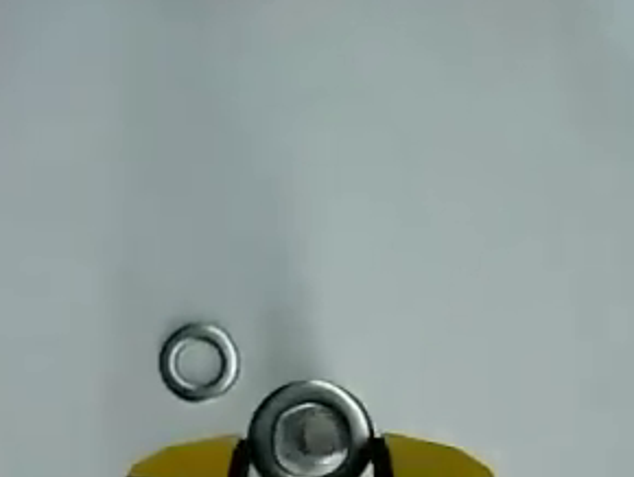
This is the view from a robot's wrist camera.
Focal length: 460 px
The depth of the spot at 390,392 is 0.20 m.
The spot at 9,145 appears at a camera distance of 0.24 m.
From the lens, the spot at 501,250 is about 0.24 m away.
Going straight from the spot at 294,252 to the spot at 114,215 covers 0.10 m.
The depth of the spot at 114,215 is 0.22 m.
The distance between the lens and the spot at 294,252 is 0.23 m.
